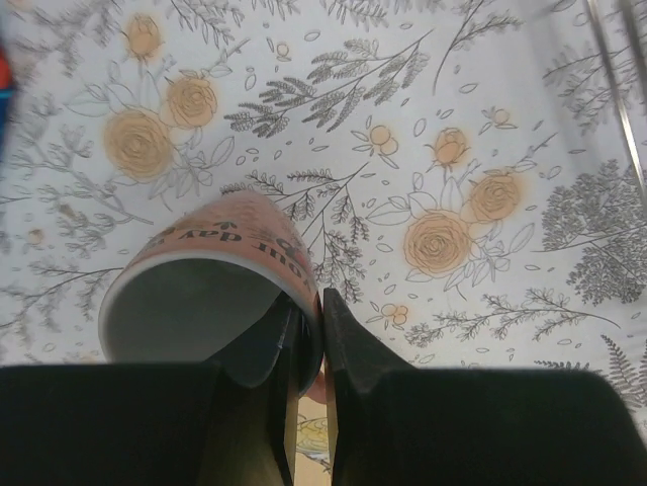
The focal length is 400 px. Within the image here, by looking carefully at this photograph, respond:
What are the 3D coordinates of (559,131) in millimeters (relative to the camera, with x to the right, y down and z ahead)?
(130, -62, 209)

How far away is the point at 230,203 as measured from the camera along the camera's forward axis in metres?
0.155

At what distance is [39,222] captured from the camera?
9.65 inches

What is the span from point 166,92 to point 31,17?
0.252ft

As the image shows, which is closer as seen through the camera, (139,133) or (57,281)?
(139,133)

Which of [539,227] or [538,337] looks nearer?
[539,227]

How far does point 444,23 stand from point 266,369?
0.195 metres

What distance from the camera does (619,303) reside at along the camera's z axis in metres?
0.241

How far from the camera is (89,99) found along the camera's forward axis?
218 millimetres

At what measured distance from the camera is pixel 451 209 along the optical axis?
22.7 cm

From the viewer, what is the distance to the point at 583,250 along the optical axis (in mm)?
231

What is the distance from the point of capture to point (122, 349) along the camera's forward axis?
12.7 cm

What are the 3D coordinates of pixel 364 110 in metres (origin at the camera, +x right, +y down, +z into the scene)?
(0.026, -0.073, 0.212)

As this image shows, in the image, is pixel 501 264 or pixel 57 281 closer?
pixel 501 264

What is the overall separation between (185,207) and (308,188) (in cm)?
7.5

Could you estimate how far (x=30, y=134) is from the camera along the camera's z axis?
0.226 meters

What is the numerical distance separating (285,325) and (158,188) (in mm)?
165

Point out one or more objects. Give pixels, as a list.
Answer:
- pink mug (202, 269)
